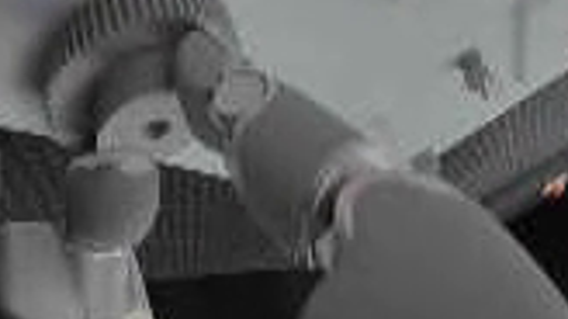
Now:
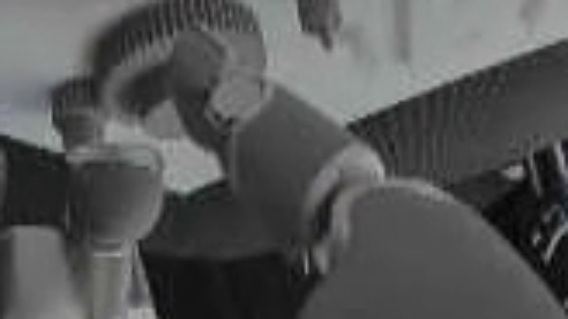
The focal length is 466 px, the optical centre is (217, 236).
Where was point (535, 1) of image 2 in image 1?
out of view
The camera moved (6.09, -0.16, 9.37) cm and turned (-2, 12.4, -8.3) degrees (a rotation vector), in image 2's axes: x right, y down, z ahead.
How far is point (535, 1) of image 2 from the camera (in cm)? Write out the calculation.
Same point in image 1: out of view, so can't triangulate
Estimated depth ≈ 17.6 cm
